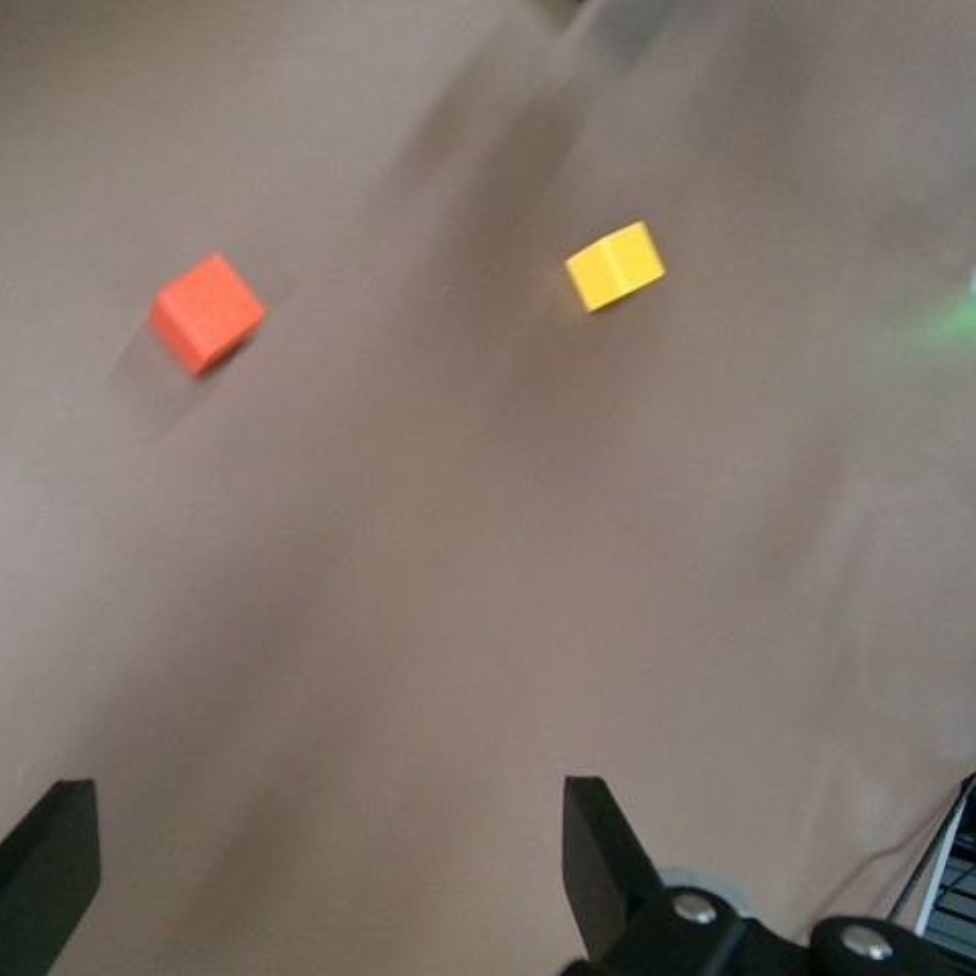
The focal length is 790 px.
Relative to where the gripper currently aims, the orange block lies 102mm left and 151mm up.
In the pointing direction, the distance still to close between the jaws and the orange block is 350mm.
